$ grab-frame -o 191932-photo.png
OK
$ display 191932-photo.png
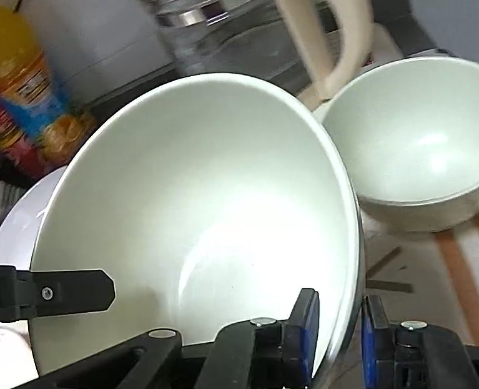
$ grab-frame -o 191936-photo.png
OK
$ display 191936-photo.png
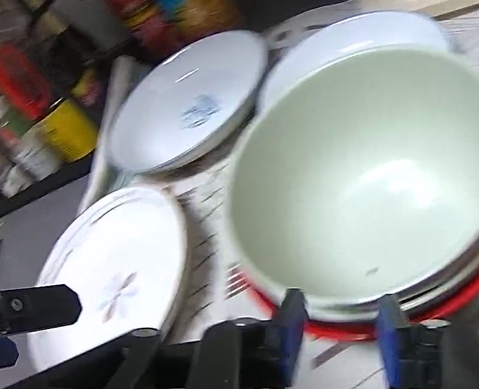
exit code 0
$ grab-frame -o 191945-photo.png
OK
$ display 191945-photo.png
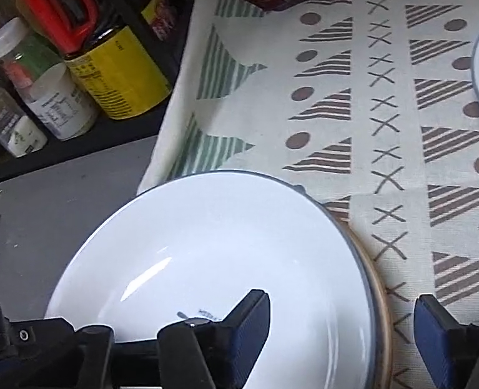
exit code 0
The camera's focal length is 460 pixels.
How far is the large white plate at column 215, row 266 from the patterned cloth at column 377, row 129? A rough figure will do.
143 mm.

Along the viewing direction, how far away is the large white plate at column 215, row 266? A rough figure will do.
244 mm.

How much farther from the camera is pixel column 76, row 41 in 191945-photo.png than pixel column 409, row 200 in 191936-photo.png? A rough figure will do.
65 mm.

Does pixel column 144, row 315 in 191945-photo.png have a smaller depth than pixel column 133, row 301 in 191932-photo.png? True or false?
False.

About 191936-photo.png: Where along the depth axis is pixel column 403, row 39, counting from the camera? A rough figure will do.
391 mm.

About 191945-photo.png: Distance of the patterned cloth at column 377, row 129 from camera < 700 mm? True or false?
True.

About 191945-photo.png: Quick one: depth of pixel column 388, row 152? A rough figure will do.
282 mm.

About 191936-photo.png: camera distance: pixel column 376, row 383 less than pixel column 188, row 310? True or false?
True.

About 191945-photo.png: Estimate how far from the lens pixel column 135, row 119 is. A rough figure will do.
397 mm.

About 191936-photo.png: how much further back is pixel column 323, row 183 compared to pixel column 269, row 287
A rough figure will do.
78 mm.

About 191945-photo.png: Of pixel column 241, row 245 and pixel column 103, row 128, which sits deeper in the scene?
Pixel column 103, row 128.

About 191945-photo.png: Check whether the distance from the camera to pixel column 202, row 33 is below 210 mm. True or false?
False.

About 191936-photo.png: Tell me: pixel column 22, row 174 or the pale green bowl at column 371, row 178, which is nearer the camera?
The pale green bowl at column 371, row 178.

